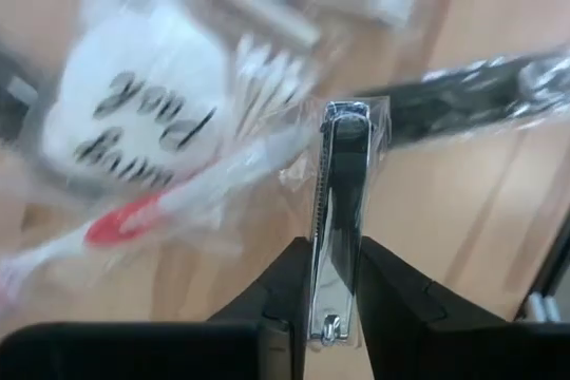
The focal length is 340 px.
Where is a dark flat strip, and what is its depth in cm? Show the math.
Location: (472, 89)
Edges: (469, 66), (482, 126)
Span in the image = sqrt((482 - 469)^2 + (126 - 66)^2) = 61 px
True span: about 3.0 cm
Distance = focal length * true span / span in the image = 340 * 3.0 / 61 = 16.7 cm
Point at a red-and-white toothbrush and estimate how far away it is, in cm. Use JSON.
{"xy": [125, 226], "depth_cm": 14.2}
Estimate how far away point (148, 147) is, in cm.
12.1
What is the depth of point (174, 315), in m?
0.17
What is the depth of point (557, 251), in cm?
21.1
